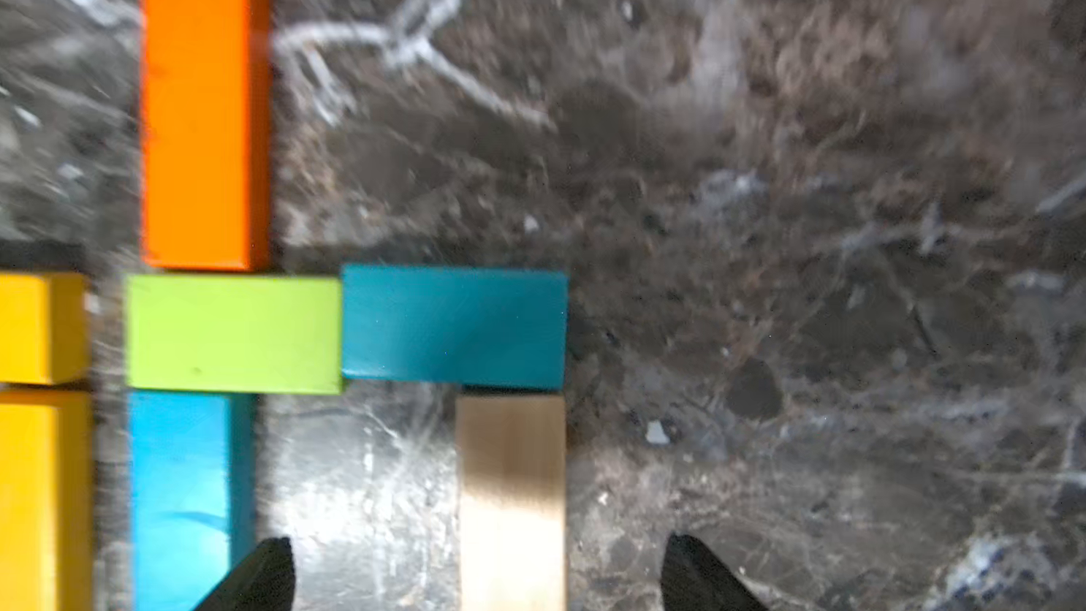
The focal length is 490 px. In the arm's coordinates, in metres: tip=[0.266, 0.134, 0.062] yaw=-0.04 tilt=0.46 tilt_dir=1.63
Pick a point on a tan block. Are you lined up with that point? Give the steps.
Tan block: pixel (508, 514)
Spot straight below the gripper: (481, 476)
Offset right in the picture ≈ 0.007 m
Offset up in the picture ≈ -0.010 m
Picture right, in the arm's axes = (cos(yaw), sin(yaw)) = (cos(-0.04), sin(-0.04)) = (0.999, -0.040)
Picture up, in the arm's axes = (-sin(yaw), cos(yaw)) = (0.040, 0.999)
Move = offset right × picture right + offset up × picture up = 0.007 × (0.999, -0.040) + (-0.010) × (0.040, 0.999) = (0.007, -0.010) m
Target = tip + move = (0.266, 0.134) + (0.007, -0.010) = (0.273, 0.124) m
Distance to move = √(0.007² + (-0.010)²) = 0.012 m
Lined up (within 0.02 m)? 0.012 < 0.02, so yes
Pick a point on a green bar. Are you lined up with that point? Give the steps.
Green bar: pixel (232, 334)
Spot straight below the gripper: (481, 476)
Offset right in the picture ≈ -0.068 m
Offset up in the picture ≈ 0.035 m
Picture right, in the arm's axes = (cos(yaw), sin(yaw)) = (cos(-0.04), sin(-0.04)) = (0.999, -0.040)
Picture up, in the arm's axes = (-sin(yaw), cos(yaw)) = (0.040, 0.999)
Move = offset right × picture right + offset up × picture up = -0.068 × (0.999, -0.040) + 0.035 × (0.040, 0.999) = (-0.067, 0.038) m
Target = tip + move = (0.266, 0.134) + (-0.067, 0.038) = (0.199, 0.172) m
Distance to move = √((-0.067)² + 0.038²) = 0.077 m
Lined up (within 0.02 m)? 0.077 ≥ 0.02, so no
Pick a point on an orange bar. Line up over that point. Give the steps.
Orange bar: pixel (204, 88)
Spot straight below the gripper: (481, 476)
Offset right in the picture ≈ -0.075 m
Offset up in the picture ≈ 0.098 m
Picture right, in the arm's axes = (cos(yaw), sin(yaw)) = (cos(-0.04), sin(-0.04)) = (0.999, -0.040)
Picture up, in the arm's axes = (-sin(yaw), cos(yaw)) = (0.040, 0.999)
Move = offset right × picture right + offset up × picture up = -0.075 × (0.999, -0.040) + 0.098 × (0.040, 0.999) = (-0.071, 0.101) m
Target = tip + move = (0.266, 0.134) + (-0.071, 0.101) = (0.195, 0.235) m
Distance to move = √((-0.071)² + 0.101²) = 0.123 m
Lined up already (within 0.02 m)? 0.123 ≥ 0.02, so no
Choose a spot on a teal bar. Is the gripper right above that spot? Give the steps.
Teal bar: pixel (451, 324)
Spot straight below the gripper: (481, 476)
Offset right in the picture ≈ -0.008 m
Offset up in the picture ≈ 0.039 m
Picture right, in the arm's axes = (cos(yaw), sin(yaw)) = (cos(-0.04), sin(-0.04)) = (0.999, -0.040)
Picture up, in the arm's axes = (-sin(yaw), cos(yaw)) = (0.040, 0.999)
Move = offset right × picture right + offset up × picture up = -0.008 × (0.999, -0.040) + 0.039 × (0.040, 0.999) = (-0.006, 0.039) m
Target = tip + move = (0.266, 0.134) + (-0.006, 0.039) = (0.260, 0.173) m
Distance to move = √((-0.006)² + 0.039²) = 0.039 m
Lined up (within 0.02 m)? 0.039 ≥ 0.02, so no
